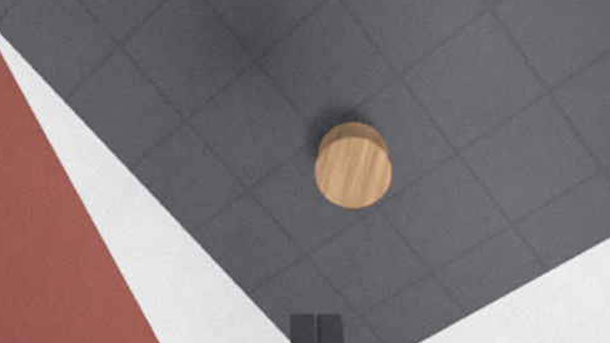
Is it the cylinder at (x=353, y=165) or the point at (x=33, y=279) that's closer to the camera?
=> The cylinder at (x=353, y=165) is closer to the camera.
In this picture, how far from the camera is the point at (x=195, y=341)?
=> Roughly 30.9 cm from the viewpoint.
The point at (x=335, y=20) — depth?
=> Close to 23.0 cm.
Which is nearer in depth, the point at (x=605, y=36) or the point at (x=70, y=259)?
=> The point at (x=605, y=36), by the look of it.
